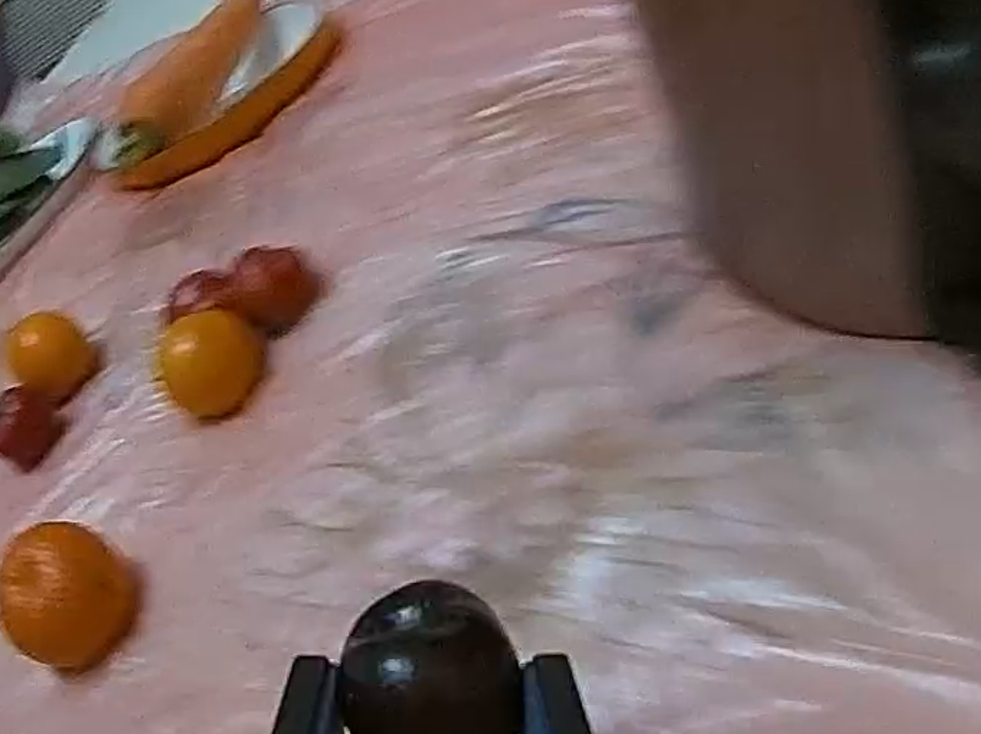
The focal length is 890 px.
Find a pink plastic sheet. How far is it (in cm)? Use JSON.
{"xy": [912, 618], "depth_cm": 15.2}
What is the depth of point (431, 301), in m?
0.282
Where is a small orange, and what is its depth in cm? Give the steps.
Location: (208, 359)
Edges: (172, 398), (247, 322)
Apparent span = √((247 − 172)² + (398 − 322)²) = 107 px
True span ≈ 3.7 cm
Depth = focal length × true span / apparent span = 890 × 3.7 / 107 = 30.8 cm
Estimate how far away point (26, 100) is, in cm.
74.1
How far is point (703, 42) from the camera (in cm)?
18.6
